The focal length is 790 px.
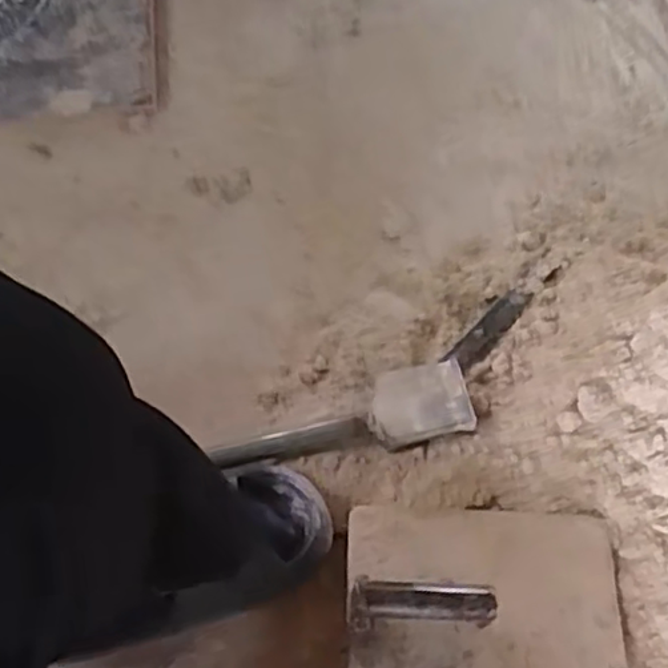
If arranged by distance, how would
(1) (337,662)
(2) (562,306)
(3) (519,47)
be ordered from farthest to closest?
(3) (519,47), (2) (562,306), (1) (337,662)

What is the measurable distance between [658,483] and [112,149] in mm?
599

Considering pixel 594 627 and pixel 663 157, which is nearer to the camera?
pixel 594 627

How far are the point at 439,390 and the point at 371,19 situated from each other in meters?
0.472

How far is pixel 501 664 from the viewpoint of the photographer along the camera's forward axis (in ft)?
1.844

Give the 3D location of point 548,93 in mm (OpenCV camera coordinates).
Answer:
(217, -241, 818)

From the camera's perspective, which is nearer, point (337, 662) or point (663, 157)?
point (337, 662)

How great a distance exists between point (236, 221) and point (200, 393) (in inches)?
6.66

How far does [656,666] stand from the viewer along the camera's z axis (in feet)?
1.880

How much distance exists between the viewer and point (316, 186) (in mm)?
789

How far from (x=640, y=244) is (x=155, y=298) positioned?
0.451 m

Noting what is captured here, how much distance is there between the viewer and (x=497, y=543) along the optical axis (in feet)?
2.000

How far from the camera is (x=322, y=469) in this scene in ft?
2.117

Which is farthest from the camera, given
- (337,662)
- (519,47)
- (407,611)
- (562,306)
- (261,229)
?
(519,47)

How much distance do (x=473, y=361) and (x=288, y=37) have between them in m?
0.410

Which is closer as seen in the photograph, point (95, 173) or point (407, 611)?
point (407, 611)

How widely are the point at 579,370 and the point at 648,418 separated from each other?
63 mm

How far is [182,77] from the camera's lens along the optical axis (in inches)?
32.84

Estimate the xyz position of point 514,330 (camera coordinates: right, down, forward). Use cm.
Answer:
(15.5, -0.2, 67.9)

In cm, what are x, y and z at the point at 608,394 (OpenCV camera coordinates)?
(21.1, 4.7, 60.4)

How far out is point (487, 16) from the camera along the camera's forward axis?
871mm

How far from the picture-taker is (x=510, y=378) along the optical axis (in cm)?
65.5

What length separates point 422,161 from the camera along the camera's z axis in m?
0.798
